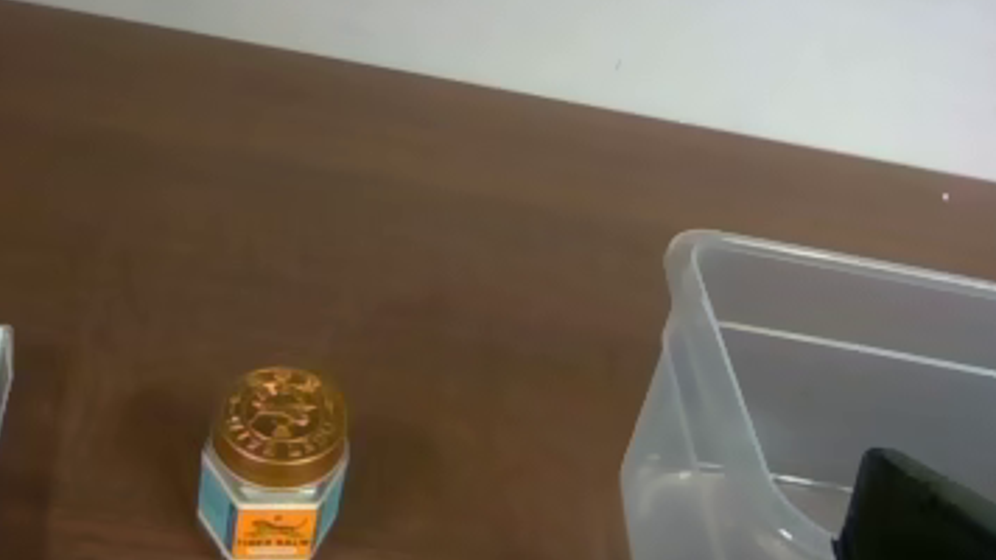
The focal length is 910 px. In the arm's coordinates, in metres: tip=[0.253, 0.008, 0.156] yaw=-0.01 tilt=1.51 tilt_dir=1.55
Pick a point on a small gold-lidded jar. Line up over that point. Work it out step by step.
Small gold-lidded jar: pixel (278, 443)
Spot straight below the gripper: below the image
Offset right in the image: about -0.016 m
Offset up in the image: about 0.119 m
Image right, in the arm's axes = (cos(yaw), sin(yaw)) = (cos(-0.01), sin(-0.01)) = (1.000, -0.010)
Image up, in the arm's axes = (-sin(yaw), cos(yaw)) = (0.010, 1.000)
Move = offset right * image right + offset up * image up = -0.016 * (1.000, -0.010) + 0.119 * (0.010, 1.000) = (-0.015, 0.119) m
Target = tip + move = (0.253, 0.008) + (-0.015, 0.119) = (0.238, 0.127) m
Distance to move = sqrt((-0.015)^2 + 0.119^2) = 0.120 m
Lined up already (within 0.02 m)? 0.120 >= 0.02, so no
